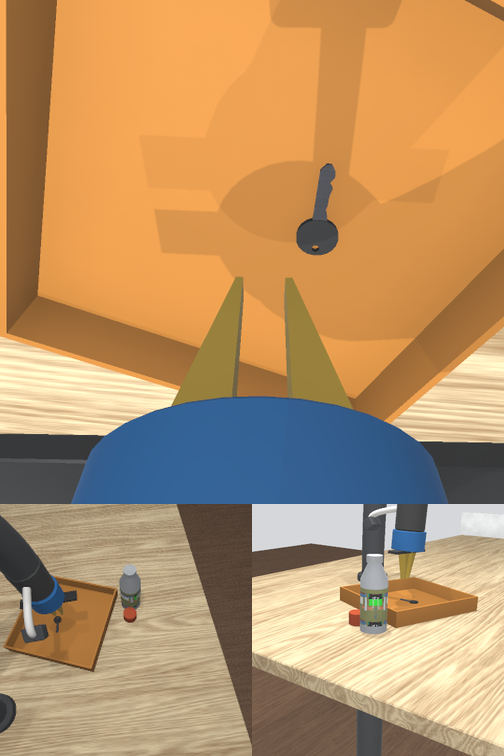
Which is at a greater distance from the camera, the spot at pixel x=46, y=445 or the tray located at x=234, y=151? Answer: tray located at x=234, y=151
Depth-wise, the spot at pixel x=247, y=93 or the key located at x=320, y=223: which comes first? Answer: spot at pixel x=247, y=93
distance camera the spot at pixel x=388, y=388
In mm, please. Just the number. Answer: 239
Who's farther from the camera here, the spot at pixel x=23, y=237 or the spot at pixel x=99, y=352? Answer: spot at pixel x=99, y=352
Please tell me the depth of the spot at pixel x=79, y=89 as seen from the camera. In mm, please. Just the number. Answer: 165
